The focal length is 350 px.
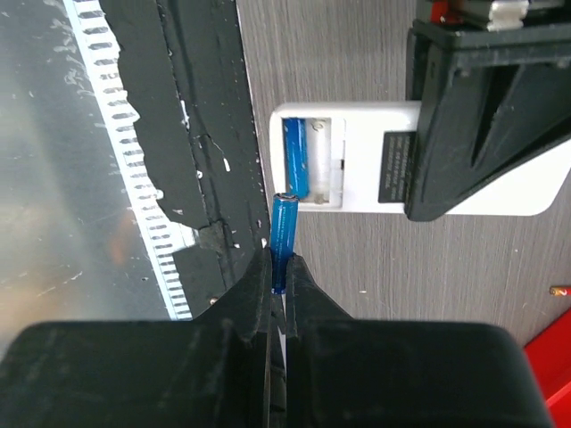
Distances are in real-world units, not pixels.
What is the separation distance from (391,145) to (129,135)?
0.801ft

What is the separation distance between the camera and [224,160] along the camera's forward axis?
32.9 cm

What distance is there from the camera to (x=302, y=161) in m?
0.164

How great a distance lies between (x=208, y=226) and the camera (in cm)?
35.0

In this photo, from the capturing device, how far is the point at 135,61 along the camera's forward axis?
28.3 centimetres

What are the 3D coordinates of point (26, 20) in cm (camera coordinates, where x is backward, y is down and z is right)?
(-26.2, -14.6, -19.7)

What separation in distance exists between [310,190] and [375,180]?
33mm

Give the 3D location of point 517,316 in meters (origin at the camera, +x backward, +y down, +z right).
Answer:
(-0.471, 0.141, 0.314)

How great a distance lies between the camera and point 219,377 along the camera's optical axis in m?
0.038

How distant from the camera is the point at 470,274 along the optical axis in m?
0.427

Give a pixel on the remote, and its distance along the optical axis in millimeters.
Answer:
[366, 191], 167 millimeters

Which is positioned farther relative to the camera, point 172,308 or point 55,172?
point 172,308

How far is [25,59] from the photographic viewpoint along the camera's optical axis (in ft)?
0.893

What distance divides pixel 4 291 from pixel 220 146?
272 millimetres

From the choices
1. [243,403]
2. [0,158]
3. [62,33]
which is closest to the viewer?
[243,403]

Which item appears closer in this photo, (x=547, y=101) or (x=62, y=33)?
(x=547, y=101)

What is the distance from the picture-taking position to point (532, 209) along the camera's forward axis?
0.534ft

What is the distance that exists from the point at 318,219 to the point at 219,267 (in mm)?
118
